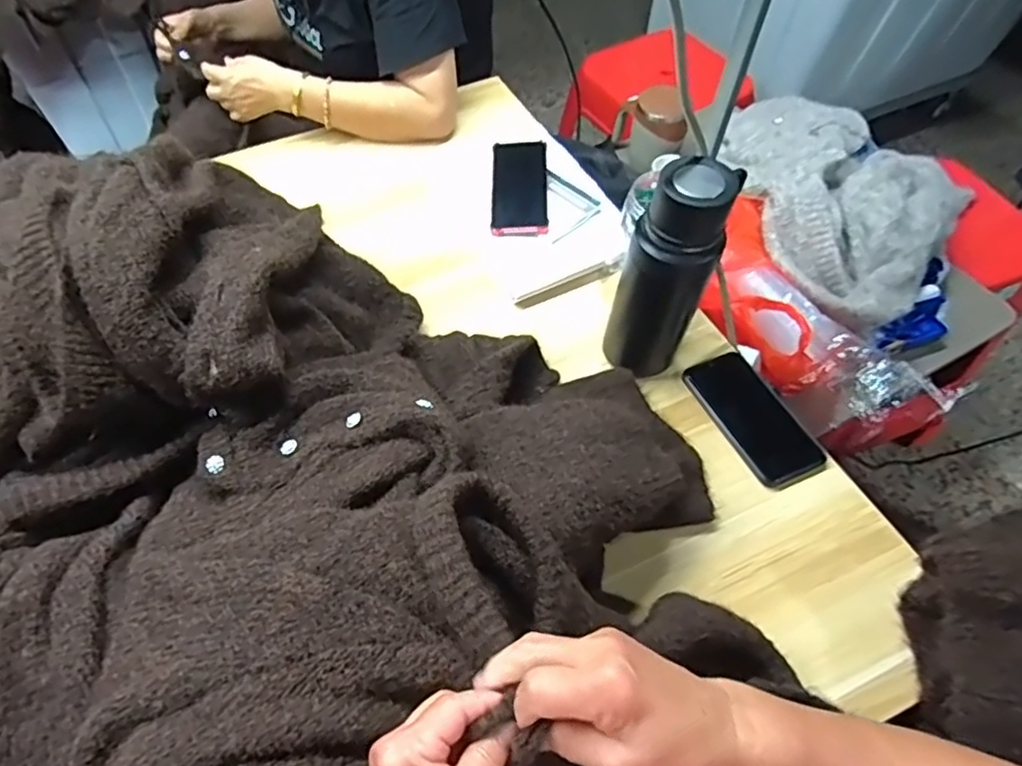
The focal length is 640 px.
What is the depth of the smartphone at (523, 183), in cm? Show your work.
Edge pixels: (517, 142), (519, 235)
Real size across the view ≈ 13.0 cm
Size in the image = √((519 - 517)² + (235 - 142)²) = 93 px
Distance = focal length × real size / size in the image = 640 × 13.0 / 93 = 89.5 cm
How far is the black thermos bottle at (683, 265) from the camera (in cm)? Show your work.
Edge pixels: (711, 158), (626, 369)
Real size across the view ≈ 23.2 cm
Size in the image = √((711 - 626)² + (369 - 158)²) = 227 px
Distance = focal length × real size / size in the image = 640 × 23.2 / 227 = 65.4 cm
